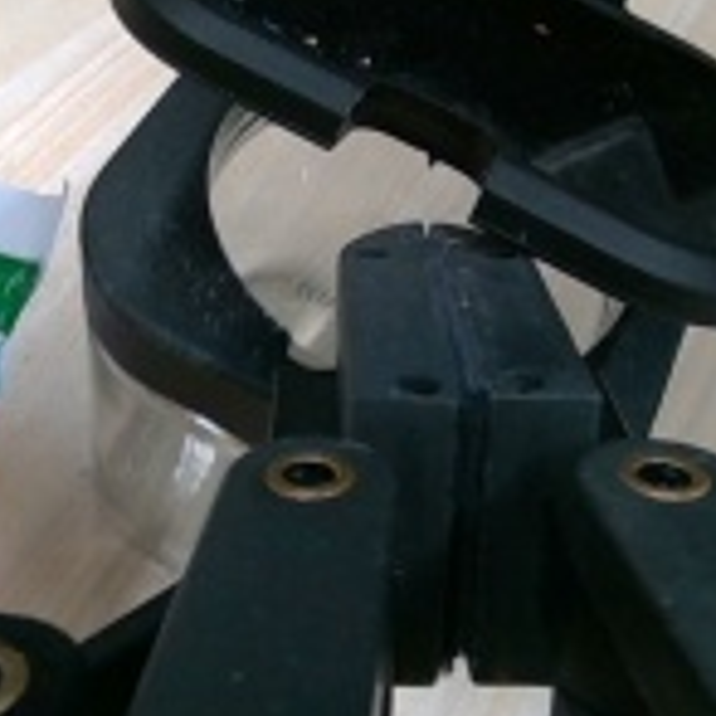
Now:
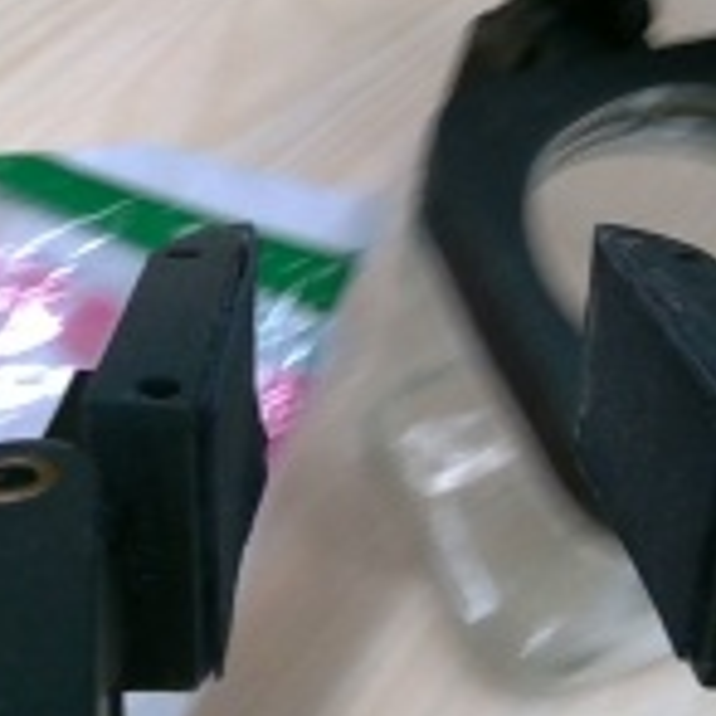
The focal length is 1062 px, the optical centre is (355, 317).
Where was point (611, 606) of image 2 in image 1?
hidden
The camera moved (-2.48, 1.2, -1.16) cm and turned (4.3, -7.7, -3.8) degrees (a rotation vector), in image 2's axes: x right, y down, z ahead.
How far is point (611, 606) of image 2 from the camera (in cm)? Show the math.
In image 1: hidden, so can't triangulate
Depth ≈ 20.0 cm
